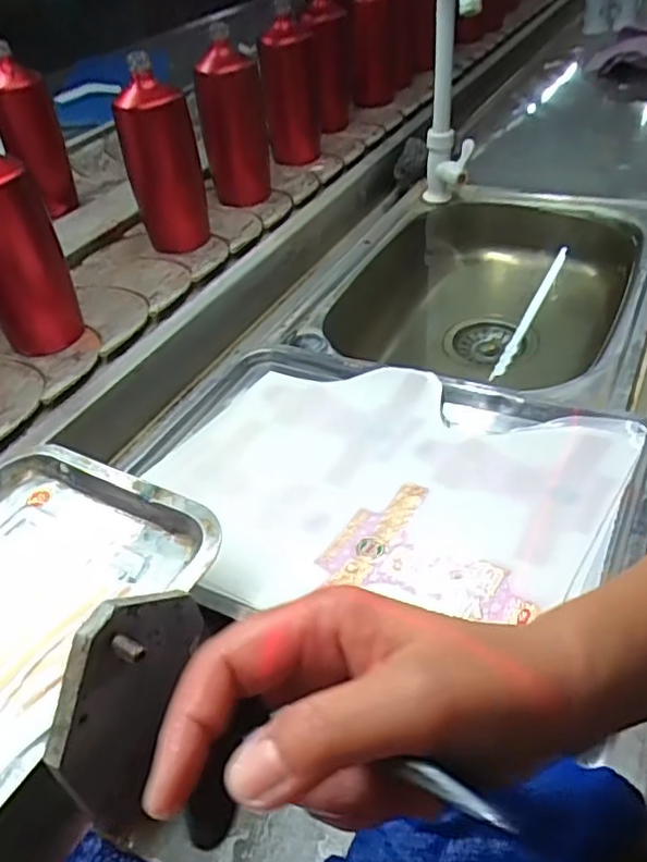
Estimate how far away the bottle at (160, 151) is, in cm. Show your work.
Edges: (136, 52), (185, 253)
True span ~ 24.1 cm
Apparent span = sqrt((185 - 136)**2 + (253 - 52)**2) = 207 px
Focal length ~ 690 px
Distance from the camera = focal length * true span / apparent span = 690 * 24.1 / 207 = 80.3 cm
